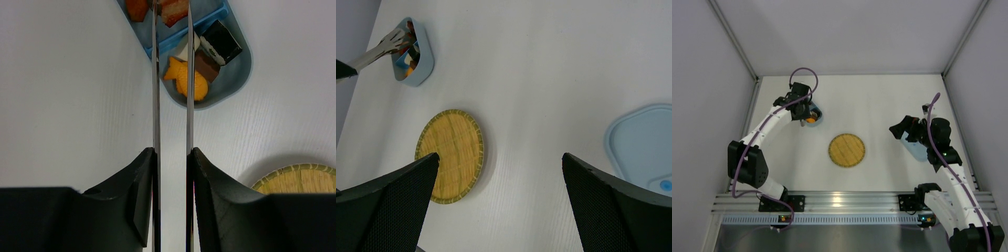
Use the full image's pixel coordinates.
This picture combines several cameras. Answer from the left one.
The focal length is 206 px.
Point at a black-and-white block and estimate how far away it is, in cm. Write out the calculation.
Pixel: (220, 42)
Endpoints: (207, 29), (232, 59)
Apparent span = sqrt((232 - 207)^2 + (59 - 29)^2) = 39 px
True span: about 4.0 cm
Distance = focal length * true span / apparent span = 206 * 4.0 / 39 = 21.1 cm
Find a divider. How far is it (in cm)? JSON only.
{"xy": [181, 36], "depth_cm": 22.5}
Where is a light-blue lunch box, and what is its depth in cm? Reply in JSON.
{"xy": [237, 79], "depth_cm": 24.5}
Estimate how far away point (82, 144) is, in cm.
28.9
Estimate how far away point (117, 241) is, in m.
0.066
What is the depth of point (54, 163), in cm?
29.7
